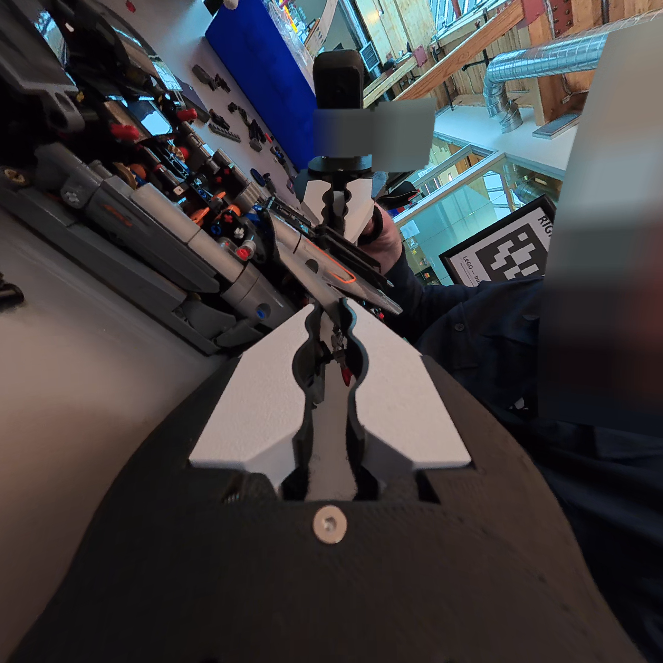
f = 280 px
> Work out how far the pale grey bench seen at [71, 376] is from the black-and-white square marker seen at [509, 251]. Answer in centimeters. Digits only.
97.7
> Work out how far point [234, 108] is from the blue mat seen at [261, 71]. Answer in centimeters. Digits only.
15.6
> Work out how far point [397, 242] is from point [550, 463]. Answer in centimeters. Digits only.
31.9
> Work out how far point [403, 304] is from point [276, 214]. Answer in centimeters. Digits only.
38.2
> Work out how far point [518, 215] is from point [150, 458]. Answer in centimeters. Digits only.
100.4
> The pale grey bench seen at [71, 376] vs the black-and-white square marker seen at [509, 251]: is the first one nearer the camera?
Yes.
